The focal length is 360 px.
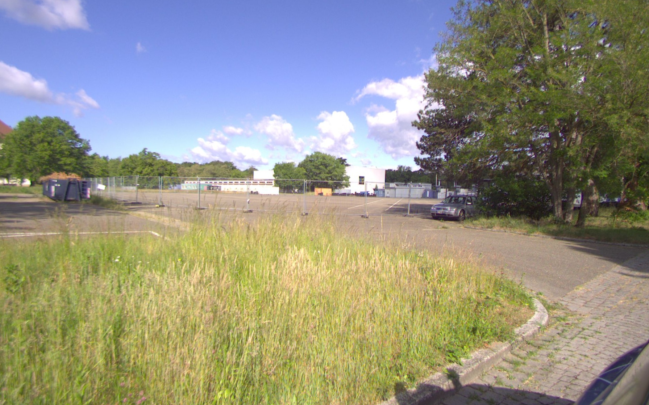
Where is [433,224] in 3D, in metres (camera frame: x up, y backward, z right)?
(-1.01, -17.51, 5.31)

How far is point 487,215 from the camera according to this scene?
18303 mm

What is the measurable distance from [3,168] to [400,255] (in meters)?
91.4

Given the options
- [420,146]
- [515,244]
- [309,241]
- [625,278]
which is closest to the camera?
[309,241]

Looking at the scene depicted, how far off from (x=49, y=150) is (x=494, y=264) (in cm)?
7590

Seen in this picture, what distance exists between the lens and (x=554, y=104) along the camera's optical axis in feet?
46.2

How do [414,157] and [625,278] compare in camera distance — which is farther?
[414,157]

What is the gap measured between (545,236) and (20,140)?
75718mm

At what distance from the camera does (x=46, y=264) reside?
4.13 meters

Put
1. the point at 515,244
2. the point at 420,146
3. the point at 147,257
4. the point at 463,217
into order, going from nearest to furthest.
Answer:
the point at 147,257
the point at 515,244
the point at 463,217
the point at 420,146

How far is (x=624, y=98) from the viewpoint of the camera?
1144 centimetres

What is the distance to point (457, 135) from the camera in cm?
2367

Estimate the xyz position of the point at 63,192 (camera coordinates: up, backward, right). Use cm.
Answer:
(72, -2553, -1871)

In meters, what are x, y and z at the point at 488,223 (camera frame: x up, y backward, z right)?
(-0.92, -16.47, 7.45)

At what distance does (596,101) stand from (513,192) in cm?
521

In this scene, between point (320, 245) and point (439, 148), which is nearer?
point (320, 245)

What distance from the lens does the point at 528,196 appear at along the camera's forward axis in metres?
17.0

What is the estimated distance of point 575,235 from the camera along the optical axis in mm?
13545

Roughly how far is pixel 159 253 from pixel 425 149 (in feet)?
82.8

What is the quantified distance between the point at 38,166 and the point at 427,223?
2675 inches

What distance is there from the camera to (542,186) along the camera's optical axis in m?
18.0

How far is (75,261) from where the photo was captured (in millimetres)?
4099

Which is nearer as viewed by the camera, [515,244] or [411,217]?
[515,244]
